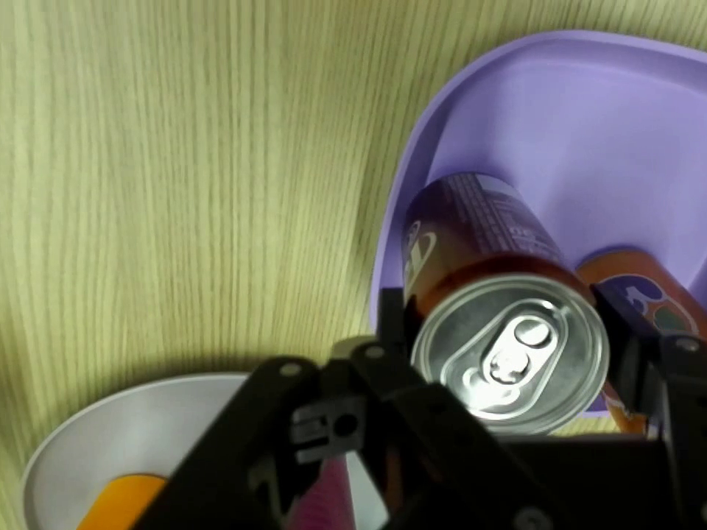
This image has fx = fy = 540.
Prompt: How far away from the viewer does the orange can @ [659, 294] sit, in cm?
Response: 21.8

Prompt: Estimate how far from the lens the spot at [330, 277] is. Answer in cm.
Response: 27.1

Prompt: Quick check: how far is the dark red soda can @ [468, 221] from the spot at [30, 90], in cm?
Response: 18.4

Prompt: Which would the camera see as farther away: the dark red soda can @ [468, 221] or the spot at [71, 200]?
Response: spot at [71, 200]

